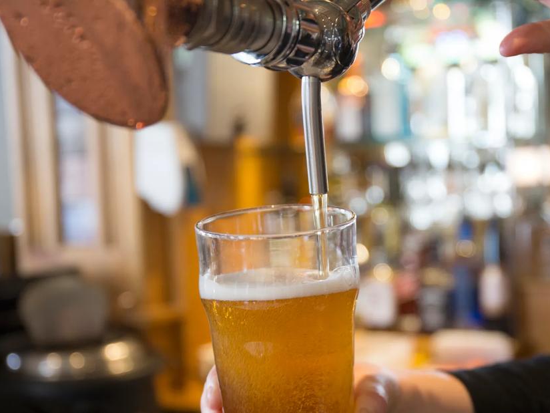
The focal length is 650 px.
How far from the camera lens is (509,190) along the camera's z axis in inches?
157

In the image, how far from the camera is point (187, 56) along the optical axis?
3.44 m

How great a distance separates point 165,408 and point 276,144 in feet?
6.40

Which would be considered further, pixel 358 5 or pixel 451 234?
pixel 451 234

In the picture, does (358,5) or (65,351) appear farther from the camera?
(65,351)

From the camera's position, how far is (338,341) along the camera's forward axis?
0.67 metres

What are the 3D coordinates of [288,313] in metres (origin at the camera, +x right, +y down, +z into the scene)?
(0.01, 0.10, 0.64)

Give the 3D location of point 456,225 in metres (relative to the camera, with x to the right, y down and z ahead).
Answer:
(1.10, 0.12, 3.94)

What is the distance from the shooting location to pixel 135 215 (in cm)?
313

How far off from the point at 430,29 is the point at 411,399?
3367 millimetres

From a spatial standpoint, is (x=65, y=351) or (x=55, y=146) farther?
(x=55, y=146)

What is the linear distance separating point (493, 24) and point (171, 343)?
265 cm

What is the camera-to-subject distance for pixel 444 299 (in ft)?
11.2

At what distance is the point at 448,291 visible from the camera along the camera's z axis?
3.42 metres

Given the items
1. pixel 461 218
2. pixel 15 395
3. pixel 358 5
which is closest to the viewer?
pixel 358 5

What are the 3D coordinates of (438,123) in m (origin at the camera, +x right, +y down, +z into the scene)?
(1.00, -0.50, 3.96)

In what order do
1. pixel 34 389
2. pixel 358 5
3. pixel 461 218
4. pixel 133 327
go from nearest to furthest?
pixel 358 5
pixel 34 389
pixel 133 327
pixel 461 218

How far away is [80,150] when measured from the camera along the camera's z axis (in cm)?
323

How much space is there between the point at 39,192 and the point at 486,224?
2.52 m

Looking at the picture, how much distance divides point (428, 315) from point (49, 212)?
2027 millimetres

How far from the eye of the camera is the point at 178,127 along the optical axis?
3.07 meters

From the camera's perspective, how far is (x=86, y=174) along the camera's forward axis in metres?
3.22

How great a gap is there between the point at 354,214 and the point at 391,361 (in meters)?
2.26
